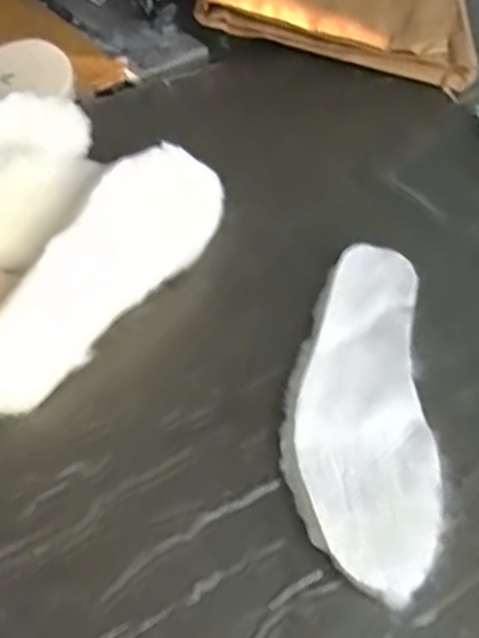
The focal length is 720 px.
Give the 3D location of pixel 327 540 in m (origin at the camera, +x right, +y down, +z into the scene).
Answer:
(0.050, 0.126, 0.419)

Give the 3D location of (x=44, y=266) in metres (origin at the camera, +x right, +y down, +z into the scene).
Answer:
(-0.125, -0.034, 0.456)

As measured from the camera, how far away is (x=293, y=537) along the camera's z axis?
43.1 centimetres

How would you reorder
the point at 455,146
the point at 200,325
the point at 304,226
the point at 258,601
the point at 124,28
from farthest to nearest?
the point at 124,28
the point at 455,146
the point at 304,226
the point at 200,325
the point at 258,601

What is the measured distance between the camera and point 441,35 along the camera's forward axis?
714 mm

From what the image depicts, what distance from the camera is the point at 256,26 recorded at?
0.68m

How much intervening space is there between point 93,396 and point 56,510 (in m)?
0.08

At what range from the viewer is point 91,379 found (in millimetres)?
480

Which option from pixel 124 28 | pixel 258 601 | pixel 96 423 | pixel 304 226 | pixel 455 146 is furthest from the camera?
pixel 124 28

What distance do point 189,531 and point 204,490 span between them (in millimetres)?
27

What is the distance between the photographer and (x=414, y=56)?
0.70 m

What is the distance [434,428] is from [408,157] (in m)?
0.28

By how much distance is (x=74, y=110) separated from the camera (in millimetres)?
529

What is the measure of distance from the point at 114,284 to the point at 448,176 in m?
0.33

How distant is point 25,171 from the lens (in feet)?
1.61

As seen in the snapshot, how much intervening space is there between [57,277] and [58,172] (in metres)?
0.10

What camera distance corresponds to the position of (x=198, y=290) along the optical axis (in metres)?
0.54

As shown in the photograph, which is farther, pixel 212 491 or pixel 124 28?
pixel 124 28

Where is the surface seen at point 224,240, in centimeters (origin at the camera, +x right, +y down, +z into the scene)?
(-1.2, -6.3, 56.7)

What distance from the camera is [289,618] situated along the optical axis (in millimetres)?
405

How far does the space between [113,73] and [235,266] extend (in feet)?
0.90

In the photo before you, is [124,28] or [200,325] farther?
[124,28]

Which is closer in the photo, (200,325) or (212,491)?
(212,491)
